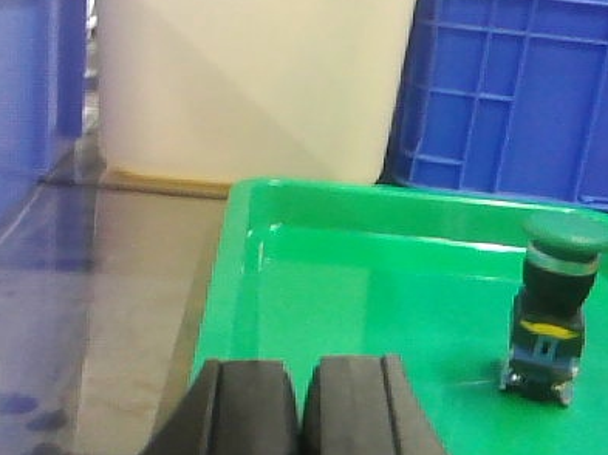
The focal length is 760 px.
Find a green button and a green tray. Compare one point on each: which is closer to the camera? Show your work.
Green button: at (556, 311), depth: about 31.3 cm
Green tray: at (364, 342), depth: about 36.2 cm
Compare the depths: 31.3 < 36.2
Closer to the camera: green button
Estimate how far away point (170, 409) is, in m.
0.294
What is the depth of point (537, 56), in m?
0.580
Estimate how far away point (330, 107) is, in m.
0.560
